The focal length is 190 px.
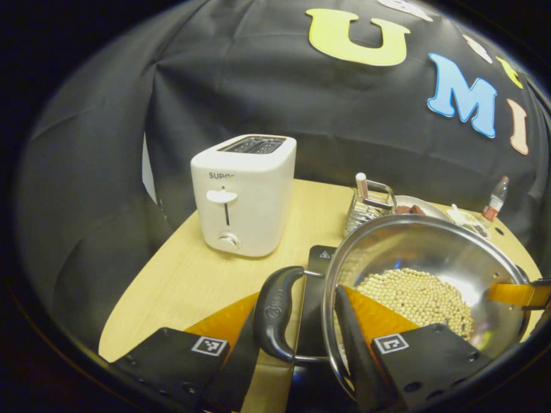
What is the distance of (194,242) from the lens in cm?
34.5

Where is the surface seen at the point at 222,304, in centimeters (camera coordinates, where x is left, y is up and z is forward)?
(8.1, -15.9, 23.5)

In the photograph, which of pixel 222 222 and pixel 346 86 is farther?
pixel 346 86

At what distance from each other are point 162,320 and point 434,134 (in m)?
0.861

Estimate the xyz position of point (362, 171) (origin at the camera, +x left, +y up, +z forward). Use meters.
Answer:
(-0.278, 0.130, 0.561)

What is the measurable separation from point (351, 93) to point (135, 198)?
75.3 cm

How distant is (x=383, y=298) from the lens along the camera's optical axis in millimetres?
173

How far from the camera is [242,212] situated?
0.264 meters

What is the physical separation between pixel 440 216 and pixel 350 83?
53.6cm

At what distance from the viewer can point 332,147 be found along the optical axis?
0.537m

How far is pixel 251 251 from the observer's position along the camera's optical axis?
12.17 inches

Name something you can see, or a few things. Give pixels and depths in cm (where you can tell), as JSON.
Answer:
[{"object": "steel pot", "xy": [422, 253], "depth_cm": 19.7}, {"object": "white toaster", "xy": [243, 194], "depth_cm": 24.7}, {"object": "black induction cooktop", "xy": [322, 261], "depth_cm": 26.2}, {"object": "wire basket", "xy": [372, 203]}]

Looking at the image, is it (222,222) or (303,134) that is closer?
(222,222)

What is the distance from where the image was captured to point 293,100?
1.545ft

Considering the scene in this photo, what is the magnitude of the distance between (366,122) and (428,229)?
0.433m

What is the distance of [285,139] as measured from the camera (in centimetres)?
37.8

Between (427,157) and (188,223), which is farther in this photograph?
(427,157)

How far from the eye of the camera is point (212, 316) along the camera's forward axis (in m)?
0.097
